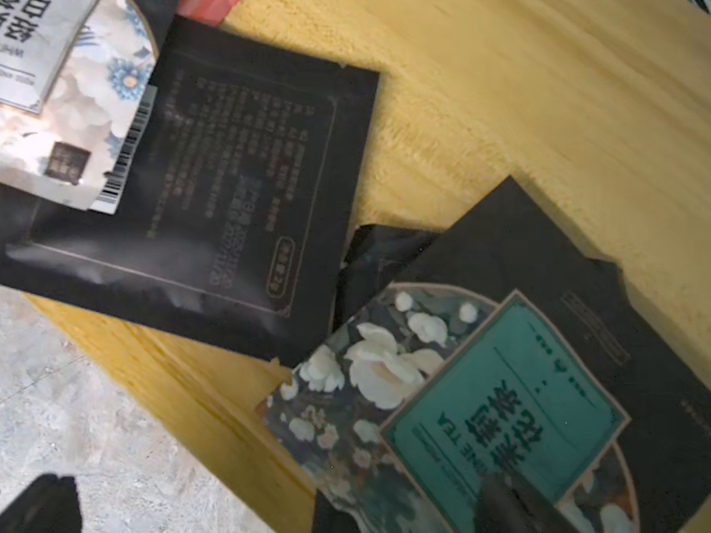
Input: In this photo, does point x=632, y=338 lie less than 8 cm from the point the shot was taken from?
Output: no
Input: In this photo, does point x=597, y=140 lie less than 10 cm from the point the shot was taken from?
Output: no
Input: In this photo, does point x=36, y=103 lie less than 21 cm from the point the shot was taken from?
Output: yes
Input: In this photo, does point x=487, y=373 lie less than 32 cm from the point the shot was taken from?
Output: yes
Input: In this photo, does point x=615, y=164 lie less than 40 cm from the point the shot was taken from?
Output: yes
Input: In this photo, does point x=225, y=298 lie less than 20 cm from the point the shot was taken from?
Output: yes
